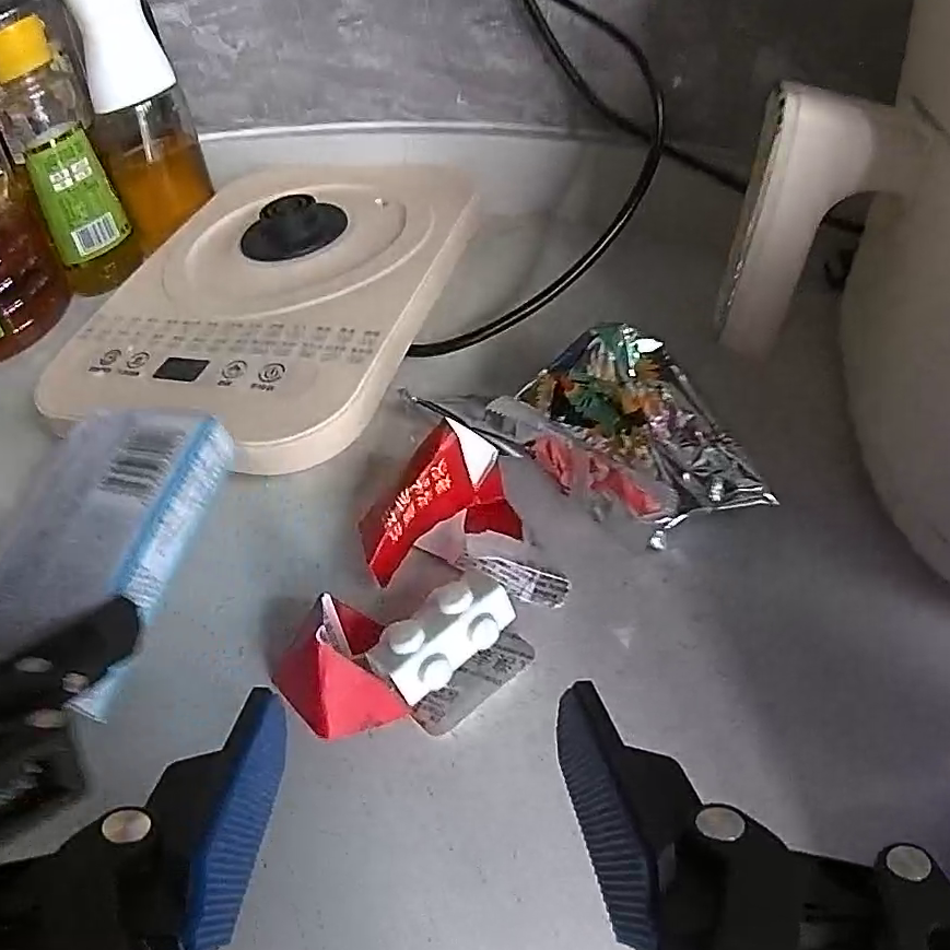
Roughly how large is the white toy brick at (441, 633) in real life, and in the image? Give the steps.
Actual span: about 4.2 cm
Endpoints: (387, 680), (500, 584)
Span in the image = sqrt((500 - 387)^2 + (680 - 584)^2) = 148 px
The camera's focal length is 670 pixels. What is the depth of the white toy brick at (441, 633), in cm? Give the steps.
Depth = focal length * actual span / span in the image = 670 * 4.2 / 148 = 19.0 cm
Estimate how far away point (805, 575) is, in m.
0.203
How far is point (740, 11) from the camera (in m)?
0.227
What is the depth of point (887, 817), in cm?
15.1
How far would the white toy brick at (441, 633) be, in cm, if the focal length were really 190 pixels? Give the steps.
Depth = focal length * actual span / span in the image = 190 * 4.2 / 148 = 5.4 cm
